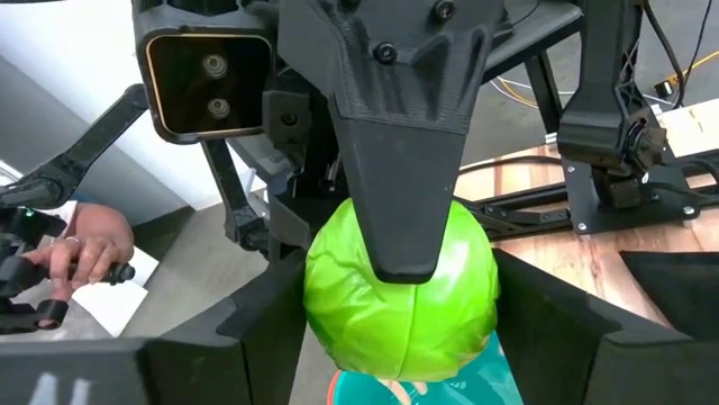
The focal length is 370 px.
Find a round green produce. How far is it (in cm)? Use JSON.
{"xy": [400, 332], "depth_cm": 8.2}
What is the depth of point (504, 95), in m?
2.287
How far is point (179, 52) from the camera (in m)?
0.114
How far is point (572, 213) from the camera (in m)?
0.484
